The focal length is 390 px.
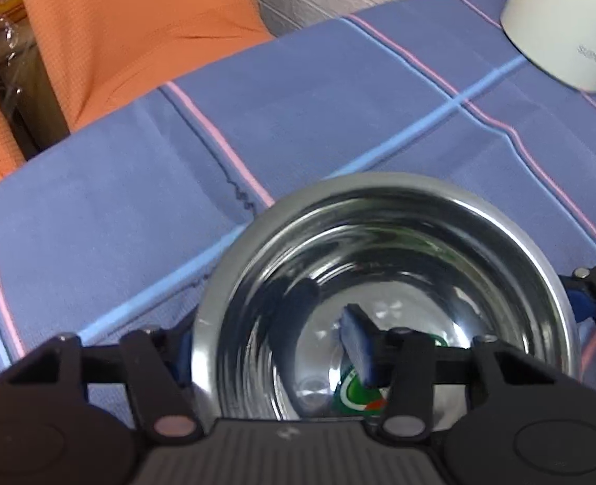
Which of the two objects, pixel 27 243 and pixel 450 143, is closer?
pixel 27 243

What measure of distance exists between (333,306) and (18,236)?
16.6 centimetres

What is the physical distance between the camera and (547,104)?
25.2cm

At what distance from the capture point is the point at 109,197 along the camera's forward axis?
0.18 meters

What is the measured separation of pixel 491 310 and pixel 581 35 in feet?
0.87

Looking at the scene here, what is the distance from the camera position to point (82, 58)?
48.3cm

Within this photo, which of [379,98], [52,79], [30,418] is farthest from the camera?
[52,79]

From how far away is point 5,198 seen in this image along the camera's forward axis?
0.583 ft

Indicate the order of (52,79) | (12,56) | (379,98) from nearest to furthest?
(379,98) < (52,79) < (12,56)

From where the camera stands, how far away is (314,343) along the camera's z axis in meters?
0.16

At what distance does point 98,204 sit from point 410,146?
17.5 cm

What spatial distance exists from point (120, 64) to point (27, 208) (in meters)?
0.48

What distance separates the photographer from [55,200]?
181 millimetres

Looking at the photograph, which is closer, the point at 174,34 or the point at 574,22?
the point at 574,22

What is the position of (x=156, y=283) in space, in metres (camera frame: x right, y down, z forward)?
(-0.063, 0.019, 0.167)

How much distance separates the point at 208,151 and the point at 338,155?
0.231ft

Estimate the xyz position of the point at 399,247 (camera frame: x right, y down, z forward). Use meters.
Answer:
(0.041, 0.002, 0.154)

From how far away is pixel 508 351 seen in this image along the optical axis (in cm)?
8.6

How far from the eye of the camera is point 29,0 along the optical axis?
377 millimetres

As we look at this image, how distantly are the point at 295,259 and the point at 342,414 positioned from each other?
0.209 ft

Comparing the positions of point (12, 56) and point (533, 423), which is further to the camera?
point (12, 56)

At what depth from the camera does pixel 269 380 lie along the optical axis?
141 mm

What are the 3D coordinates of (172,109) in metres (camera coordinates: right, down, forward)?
(-0.075, -0.078, 0.214)
